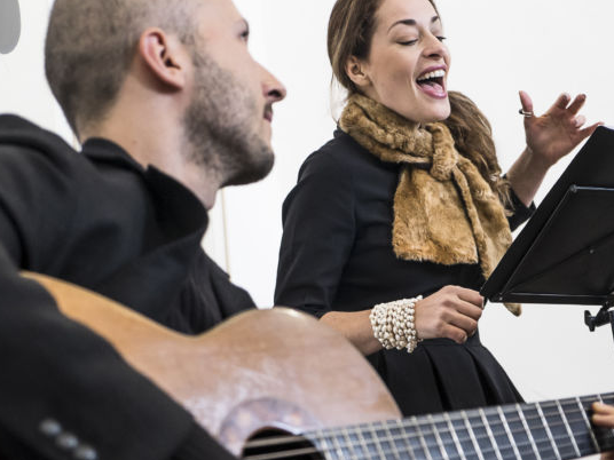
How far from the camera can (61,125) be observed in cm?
235

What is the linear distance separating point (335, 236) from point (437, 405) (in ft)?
1.21

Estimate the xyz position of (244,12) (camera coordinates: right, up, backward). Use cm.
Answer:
(-26, 91, -399)

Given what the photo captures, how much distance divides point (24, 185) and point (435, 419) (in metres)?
0.51

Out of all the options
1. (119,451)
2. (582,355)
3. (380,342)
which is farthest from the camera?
(582,355)

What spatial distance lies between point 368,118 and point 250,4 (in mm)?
2181

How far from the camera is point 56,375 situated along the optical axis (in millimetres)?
729

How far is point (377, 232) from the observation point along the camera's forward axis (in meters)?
1.88

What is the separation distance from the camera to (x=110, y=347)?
778 mm

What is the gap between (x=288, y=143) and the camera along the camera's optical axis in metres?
4.00

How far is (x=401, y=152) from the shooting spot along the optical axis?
1986 millimetres

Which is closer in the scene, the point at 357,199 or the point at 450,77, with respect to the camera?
the point at 357,199

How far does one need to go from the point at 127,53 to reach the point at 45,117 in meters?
1.09

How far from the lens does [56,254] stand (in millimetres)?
934

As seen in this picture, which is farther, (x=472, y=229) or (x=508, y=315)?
(x=508, y=315)

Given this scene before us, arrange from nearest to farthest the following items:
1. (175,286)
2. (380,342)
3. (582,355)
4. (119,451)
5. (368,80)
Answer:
1. (119,451)
2. (175,286)
3. (380,342)
4. (368,80)
5. (582,355)

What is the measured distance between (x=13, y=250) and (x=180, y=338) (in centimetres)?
17

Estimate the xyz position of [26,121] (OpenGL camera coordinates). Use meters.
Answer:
(-0.30, 0.12, -1.03)

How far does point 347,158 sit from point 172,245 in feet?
3.15

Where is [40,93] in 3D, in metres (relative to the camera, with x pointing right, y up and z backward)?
(-0.62, 0.32, -2.22)

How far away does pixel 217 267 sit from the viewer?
4.45 ft

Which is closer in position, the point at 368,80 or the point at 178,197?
the point at 178,197

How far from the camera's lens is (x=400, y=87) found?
209cm
